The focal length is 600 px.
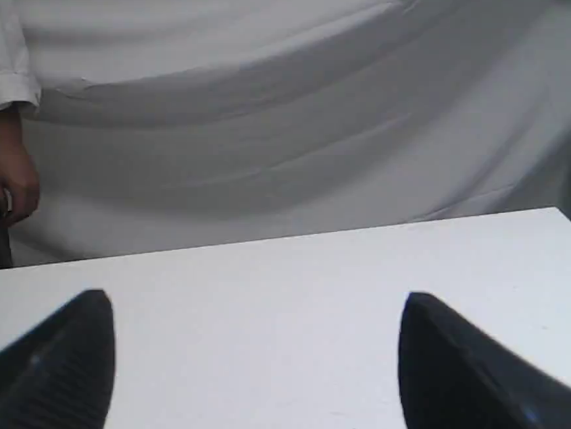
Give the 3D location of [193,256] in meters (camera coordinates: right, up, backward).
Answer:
(-0.103, -0.047, -0.671)

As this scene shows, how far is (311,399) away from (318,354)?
0.050 m

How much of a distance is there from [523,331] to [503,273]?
0.088 metres

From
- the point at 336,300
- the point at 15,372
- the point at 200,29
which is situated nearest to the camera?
the point at 15,372

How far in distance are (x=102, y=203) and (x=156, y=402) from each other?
1.989ft

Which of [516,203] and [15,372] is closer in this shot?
[15,372]

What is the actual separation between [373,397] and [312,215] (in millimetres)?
606

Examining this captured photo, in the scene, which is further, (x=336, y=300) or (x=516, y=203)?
(x=516, y=203)

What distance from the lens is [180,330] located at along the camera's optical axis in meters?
0.543

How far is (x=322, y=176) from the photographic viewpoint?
99.2 centimetres

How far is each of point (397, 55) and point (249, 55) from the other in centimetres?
22.3

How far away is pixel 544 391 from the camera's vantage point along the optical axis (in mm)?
82

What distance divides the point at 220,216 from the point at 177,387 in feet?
1.873

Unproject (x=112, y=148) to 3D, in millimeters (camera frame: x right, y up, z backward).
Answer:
(-278, 106, -948)

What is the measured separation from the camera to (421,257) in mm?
607

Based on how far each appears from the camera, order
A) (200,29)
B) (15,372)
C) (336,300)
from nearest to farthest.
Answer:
1. (15,372)
2. (336,300)
3. (200,29)

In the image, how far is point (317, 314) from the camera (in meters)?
0.540

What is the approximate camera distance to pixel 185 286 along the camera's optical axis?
614 millimetres

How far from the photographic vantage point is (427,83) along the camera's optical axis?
931mm

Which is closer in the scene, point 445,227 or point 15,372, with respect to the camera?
point 15,372

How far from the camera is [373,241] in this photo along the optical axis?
64.9 centimetres

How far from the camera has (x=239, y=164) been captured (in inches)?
38.32

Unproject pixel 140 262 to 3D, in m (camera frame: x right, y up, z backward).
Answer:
(-0.165, -0.055, -0.677)
